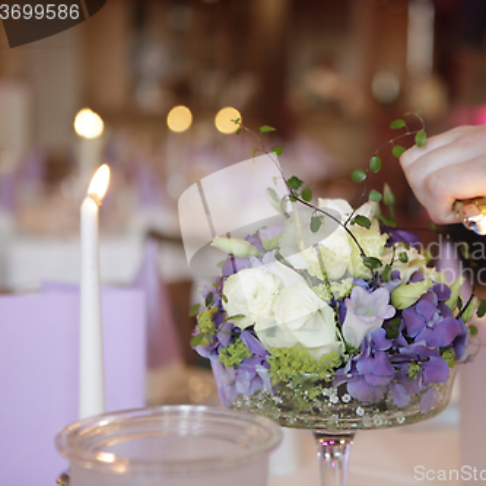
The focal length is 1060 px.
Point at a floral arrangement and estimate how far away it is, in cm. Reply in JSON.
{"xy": [332, 305], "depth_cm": 71.5}
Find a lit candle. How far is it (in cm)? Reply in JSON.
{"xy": [91, 301], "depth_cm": 73.6}
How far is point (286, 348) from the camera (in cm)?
70.2
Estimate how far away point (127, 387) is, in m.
0.871
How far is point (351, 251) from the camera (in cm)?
72.4
